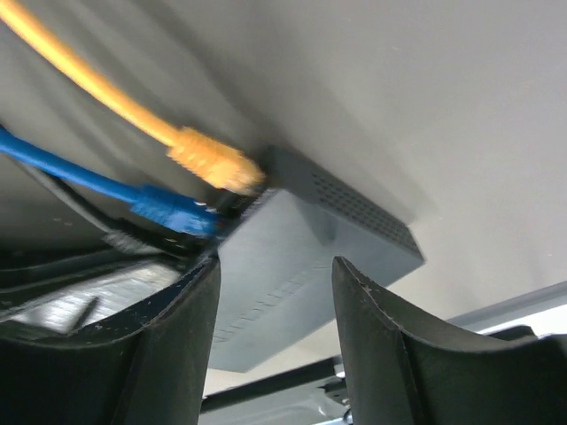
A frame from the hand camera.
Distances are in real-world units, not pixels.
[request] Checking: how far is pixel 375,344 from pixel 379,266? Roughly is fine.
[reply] Around 4 inches, point to point.
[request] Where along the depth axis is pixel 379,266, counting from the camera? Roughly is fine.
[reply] 7 inches.
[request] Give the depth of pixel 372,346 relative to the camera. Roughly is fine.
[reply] Looks like 3 inches.
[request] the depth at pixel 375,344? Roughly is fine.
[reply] I'd say 3 inches.
